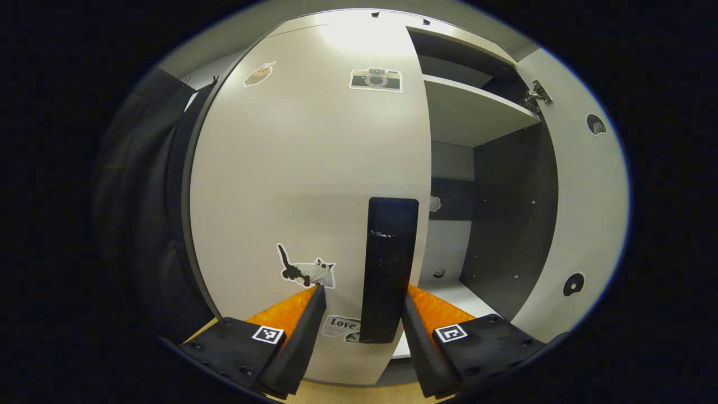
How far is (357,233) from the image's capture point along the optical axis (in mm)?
137

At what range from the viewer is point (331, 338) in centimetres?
15.2

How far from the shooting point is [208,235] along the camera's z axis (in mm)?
148

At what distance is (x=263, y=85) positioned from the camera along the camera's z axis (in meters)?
0.14

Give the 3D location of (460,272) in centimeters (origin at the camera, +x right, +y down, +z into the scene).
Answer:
(29.2, 22.2, 42.0)

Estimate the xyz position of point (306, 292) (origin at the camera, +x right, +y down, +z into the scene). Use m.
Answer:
(-0.044, 0.083, 0.130)

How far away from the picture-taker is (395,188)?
132 mm

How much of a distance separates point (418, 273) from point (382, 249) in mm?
62

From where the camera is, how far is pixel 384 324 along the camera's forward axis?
11.6 centimetres

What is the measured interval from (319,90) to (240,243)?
0.18 metres

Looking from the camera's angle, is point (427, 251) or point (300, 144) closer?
point (300, 144)

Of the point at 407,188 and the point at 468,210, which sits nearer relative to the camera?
the point at 407,188

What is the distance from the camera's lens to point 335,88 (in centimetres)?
13.1

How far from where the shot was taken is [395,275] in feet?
0.35

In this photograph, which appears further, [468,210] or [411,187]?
[468,210]

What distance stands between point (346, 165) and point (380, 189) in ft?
0.11

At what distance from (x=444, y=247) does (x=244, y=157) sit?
447mm

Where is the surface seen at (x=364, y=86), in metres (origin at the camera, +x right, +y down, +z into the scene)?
(0.006, -0.120, 0.129)

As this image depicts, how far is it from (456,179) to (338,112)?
0.35 meters

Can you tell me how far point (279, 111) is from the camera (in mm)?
135

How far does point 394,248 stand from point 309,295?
0.08 m
